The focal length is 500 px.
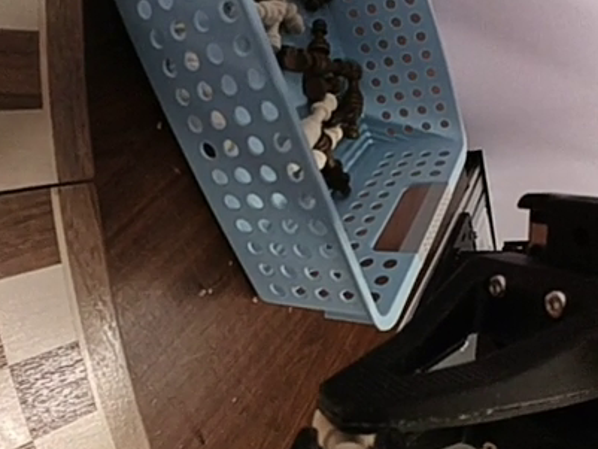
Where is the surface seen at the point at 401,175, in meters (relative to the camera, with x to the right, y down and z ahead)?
(0.076, -0.036, 0.367)

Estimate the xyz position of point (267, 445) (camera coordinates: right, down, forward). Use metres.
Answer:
(-0.022, 0.143, 0.305)

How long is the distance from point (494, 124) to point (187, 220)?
546 millimetres

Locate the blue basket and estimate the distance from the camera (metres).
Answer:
(197, 102), 0.219 metres

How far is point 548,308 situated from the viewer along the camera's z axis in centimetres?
11.6

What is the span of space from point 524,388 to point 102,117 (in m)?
0.200

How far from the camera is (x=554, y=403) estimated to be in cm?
9.6

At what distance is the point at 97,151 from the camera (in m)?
0.213

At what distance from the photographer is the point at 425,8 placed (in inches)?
13.31

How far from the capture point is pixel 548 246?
0.462ft

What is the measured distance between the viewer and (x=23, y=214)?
0.160m

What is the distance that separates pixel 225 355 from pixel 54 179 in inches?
5.89

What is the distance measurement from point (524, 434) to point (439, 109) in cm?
30.4

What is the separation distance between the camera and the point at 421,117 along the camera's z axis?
392 mm

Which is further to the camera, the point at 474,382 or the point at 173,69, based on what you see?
the point at 173,69

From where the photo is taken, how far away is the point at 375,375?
4.08 inches

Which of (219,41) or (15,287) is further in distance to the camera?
(219,41)

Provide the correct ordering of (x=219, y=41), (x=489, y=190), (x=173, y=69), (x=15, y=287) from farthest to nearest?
1. (x=489, y=190)
2. (x=173, y=69)
3. (x=219, y=41)
4. (x=15, y=287)
